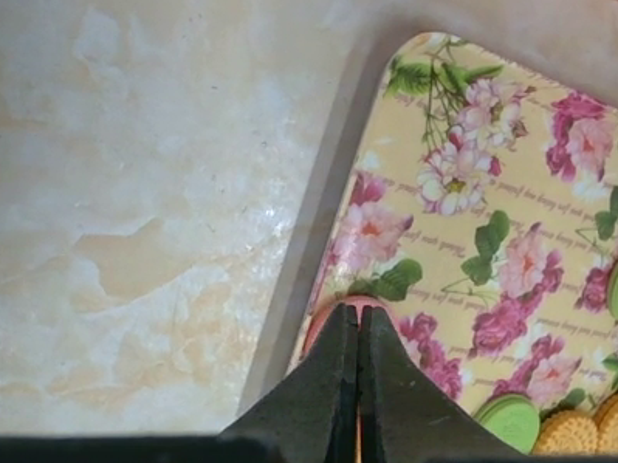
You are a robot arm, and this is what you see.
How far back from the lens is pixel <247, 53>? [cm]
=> ~24.9 cm
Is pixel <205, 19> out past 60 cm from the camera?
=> no
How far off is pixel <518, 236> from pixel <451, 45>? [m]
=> ~0.104 m
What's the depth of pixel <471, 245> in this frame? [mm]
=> ~310 mm
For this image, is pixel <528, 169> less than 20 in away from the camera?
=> yes
